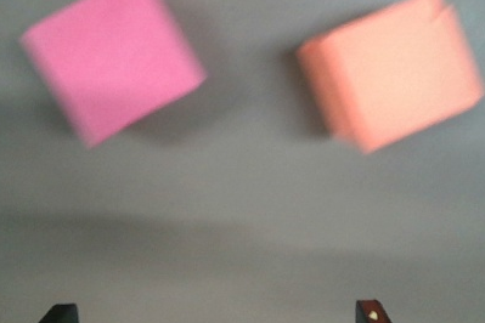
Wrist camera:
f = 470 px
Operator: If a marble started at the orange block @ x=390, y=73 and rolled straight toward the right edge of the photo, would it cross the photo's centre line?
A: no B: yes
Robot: A
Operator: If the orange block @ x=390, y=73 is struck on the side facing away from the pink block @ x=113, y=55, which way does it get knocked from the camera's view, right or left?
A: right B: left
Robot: B
